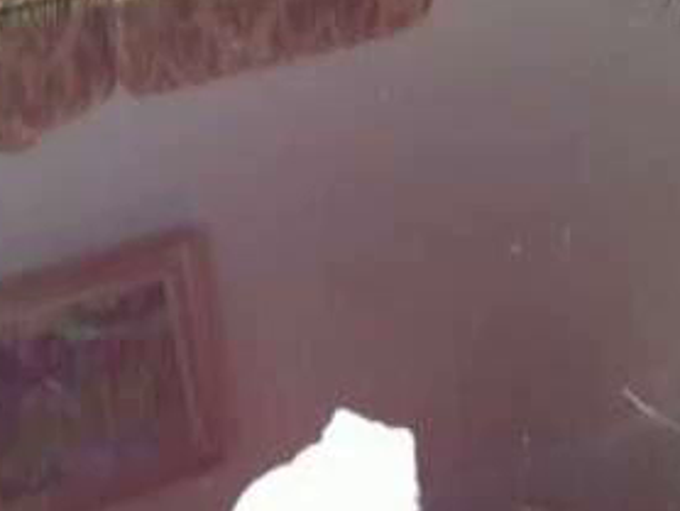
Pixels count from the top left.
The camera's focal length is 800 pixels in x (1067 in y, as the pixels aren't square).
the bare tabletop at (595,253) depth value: 14.0 inches
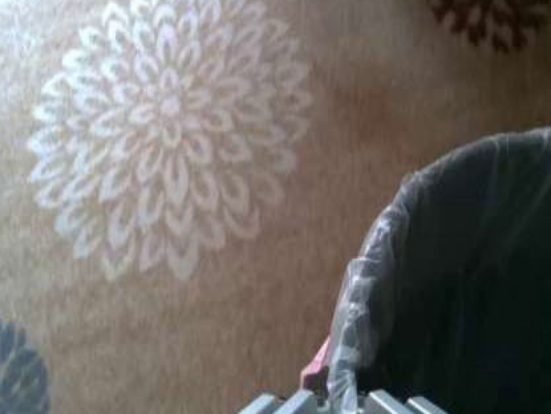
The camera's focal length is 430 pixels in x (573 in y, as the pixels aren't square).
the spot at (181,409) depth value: 21.6 inches
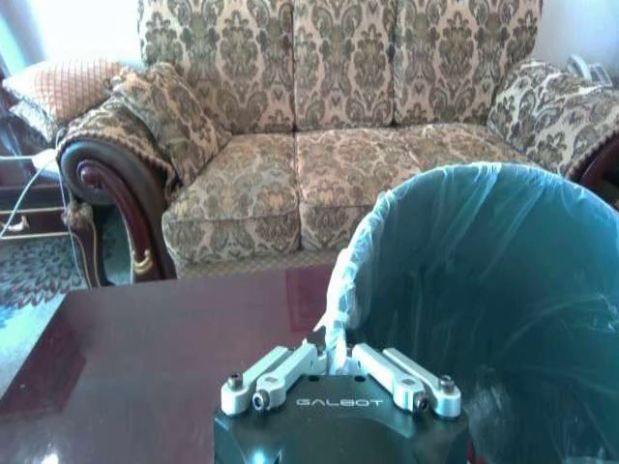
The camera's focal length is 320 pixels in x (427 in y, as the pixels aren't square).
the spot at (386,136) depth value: 62.8 inches
